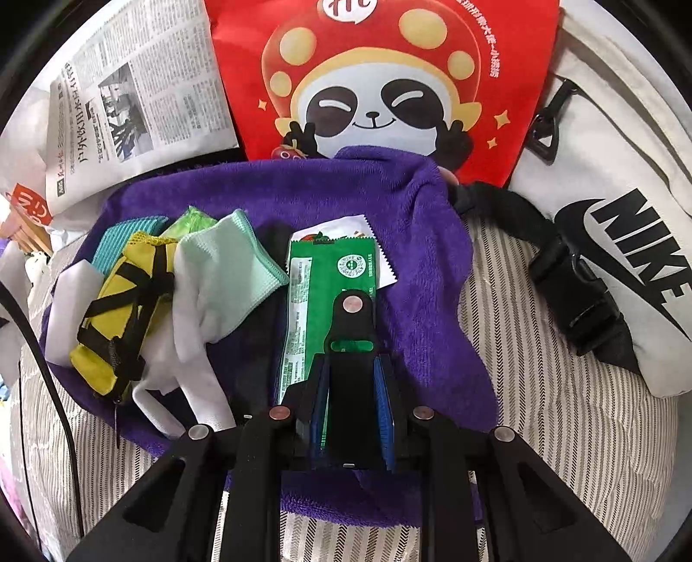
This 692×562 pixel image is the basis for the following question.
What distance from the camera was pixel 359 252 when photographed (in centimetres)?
16.4

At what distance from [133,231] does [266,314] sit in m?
0.17

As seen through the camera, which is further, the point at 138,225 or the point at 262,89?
the point at 138,225

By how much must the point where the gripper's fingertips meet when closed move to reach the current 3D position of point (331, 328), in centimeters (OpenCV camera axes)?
(-1.2, -1.8, 0.9)

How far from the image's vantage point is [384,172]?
6.69 inches

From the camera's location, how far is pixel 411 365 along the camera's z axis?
11.4cm

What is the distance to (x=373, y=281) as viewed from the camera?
154mm

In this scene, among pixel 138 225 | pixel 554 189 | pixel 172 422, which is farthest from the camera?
pixel 138 225

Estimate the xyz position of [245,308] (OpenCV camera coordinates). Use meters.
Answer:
(-0.064, 0.009, 0.150)

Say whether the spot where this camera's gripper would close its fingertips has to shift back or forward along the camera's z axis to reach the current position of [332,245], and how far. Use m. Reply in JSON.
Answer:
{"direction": "forward", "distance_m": 0.040}

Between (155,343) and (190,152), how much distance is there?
0.18m

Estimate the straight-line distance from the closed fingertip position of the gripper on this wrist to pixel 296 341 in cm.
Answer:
3.5

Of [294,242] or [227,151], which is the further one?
[227,151]

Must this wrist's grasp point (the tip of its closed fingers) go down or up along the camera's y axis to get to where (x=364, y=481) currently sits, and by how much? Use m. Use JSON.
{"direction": "down", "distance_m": 0.047}

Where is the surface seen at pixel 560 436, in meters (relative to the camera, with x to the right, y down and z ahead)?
(0.130, 0.089, 0.109)

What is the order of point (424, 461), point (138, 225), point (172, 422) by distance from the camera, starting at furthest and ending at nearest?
point (138, 225) → point (172, 422) → point (424, 461)

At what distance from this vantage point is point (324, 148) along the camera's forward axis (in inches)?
7.05

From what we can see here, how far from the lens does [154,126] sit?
15.9 centimetres

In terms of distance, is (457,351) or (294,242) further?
(294,242)

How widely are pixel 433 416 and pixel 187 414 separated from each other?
0.408ft

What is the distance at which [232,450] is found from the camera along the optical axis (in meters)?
0.07

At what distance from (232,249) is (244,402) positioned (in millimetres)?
91

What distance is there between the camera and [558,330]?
5.75 inches

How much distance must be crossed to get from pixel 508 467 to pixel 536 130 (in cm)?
19.7

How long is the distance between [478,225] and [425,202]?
0.07 metres

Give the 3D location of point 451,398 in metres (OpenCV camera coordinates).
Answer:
(0.041, 0.043, 0.099)

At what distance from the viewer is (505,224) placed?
18.3 cm
